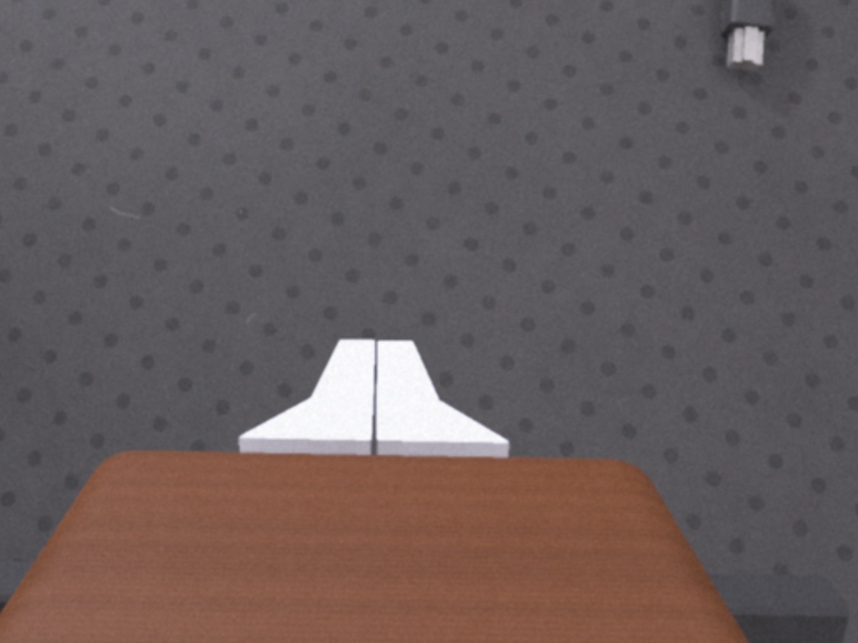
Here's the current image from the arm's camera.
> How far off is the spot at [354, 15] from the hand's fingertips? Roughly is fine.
24 centimetres.
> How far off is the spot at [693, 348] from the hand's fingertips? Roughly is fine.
21 centimetres.
